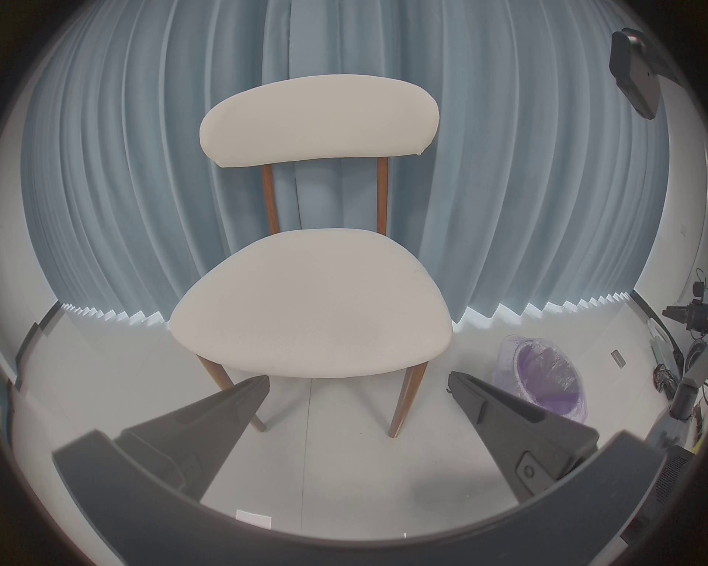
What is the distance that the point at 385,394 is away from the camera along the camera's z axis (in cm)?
54.4

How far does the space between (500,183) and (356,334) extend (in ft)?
1.906

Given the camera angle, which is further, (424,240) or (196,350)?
(424,240)

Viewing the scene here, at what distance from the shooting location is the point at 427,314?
0.214 metres

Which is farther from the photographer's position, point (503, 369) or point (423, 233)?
point (423, 233)

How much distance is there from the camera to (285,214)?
1.686ft

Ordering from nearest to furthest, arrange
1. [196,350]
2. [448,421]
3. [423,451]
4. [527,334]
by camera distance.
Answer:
[196,350]
[423,451]
[448,421]
[527,334]

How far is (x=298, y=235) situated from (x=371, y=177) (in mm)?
254

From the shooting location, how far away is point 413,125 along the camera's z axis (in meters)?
0.289

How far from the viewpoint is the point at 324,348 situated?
7.33 inches

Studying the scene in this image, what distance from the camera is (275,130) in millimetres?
310

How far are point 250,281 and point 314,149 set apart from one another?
0.331m

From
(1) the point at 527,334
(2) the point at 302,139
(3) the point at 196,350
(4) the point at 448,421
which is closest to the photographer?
(3) the point at 196,350

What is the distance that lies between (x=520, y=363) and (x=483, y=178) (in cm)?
51.5

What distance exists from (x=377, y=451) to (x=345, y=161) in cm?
81.0

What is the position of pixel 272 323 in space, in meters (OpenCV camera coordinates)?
(-0.095, 0.046, 0.209)

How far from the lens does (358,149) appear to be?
1.242 feet

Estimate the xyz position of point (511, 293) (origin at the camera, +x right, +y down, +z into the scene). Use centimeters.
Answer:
(75.6, 4.6, 75.7)

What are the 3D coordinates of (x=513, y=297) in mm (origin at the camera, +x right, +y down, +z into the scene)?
(768, 67, 752)

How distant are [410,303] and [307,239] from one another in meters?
0.262

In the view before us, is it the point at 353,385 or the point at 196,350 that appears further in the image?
the point at 353,385

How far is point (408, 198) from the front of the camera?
551mm

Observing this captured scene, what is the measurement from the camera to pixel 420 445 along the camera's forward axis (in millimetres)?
408
